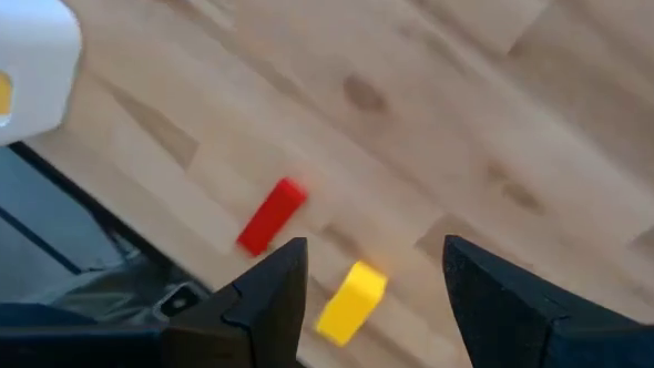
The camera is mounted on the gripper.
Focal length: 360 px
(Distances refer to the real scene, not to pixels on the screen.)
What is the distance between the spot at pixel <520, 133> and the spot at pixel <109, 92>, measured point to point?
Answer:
32.9 centimetres
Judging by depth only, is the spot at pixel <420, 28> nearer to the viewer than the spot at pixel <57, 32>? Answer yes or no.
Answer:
yes
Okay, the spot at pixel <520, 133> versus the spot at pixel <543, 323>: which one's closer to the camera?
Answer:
the spot at pixel <543, 323>
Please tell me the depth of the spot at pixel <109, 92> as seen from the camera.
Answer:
31.9 centimetres
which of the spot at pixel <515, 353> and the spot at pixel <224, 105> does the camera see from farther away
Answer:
the spot at pixel <224, 105>
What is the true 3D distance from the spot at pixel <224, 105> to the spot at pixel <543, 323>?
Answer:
27.0 centimetres
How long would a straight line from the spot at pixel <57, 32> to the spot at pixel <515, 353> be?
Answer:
36.2 centimetres
